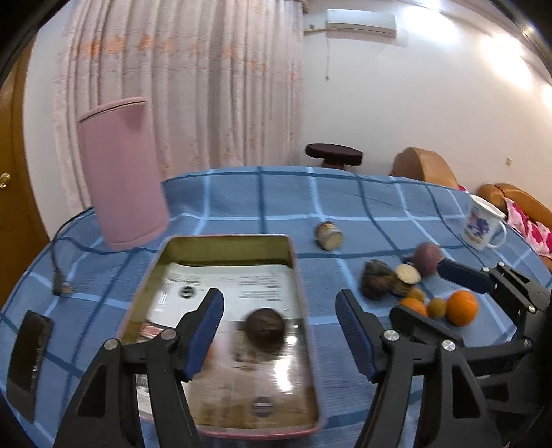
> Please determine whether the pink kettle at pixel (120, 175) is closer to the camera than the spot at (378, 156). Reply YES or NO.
YES
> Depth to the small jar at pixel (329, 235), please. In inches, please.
Close to 11.2 inches.
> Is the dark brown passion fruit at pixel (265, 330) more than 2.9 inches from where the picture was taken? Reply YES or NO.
YES
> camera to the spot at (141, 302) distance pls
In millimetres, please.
It's about 160 millimetres away.
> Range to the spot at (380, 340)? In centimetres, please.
Roughly 7.1 centimetres from the viewpoint.
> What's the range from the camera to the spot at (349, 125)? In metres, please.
Roughly 2.188 metres.
